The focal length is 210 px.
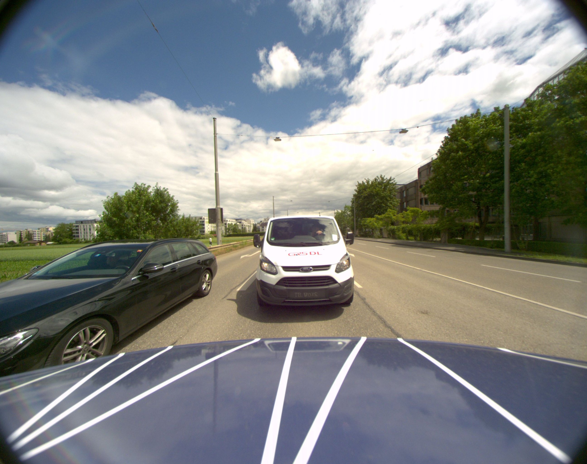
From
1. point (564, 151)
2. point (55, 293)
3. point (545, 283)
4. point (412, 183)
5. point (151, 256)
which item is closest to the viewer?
point (55, 293)

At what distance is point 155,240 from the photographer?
29.5ft

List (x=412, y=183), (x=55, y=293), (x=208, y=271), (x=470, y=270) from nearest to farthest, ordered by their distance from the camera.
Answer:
(x=55, y=293), (x=208, y=271), (x=470, y=270), (x=412, y=183)

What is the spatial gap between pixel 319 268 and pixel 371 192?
48.4 metres

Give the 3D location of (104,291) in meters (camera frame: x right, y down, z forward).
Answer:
(-2.56, 0.76, 2.77)

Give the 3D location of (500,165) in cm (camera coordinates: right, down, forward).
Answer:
(1647, -545, 1648)

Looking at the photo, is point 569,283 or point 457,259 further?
point 457,259

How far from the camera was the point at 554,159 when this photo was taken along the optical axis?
1172 centimetres

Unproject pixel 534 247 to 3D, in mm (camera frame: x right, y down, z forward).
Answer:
(17613, 1003, 15154)

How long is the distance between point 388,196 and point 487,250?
33822mm

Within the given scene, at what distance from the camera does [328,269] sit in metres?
3.56

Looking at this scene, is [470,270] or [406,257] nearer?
[470,270]

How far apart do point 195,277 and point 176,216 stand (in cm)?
618

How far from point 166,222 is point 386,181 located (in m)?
48.4

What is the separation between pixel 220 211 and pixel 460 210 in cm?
2537

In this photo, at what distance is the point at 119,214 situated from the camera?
7.55 m

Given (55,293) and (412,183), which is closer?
(55,293)

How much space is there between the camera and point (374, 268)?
9173mm

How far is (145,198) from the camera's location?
794cm

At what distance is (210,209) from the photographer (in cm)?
1671

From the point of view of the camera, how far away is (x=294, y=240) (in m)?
5.59

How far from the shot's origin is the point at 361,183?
48.4m

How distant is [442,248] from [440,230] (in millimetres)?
9802
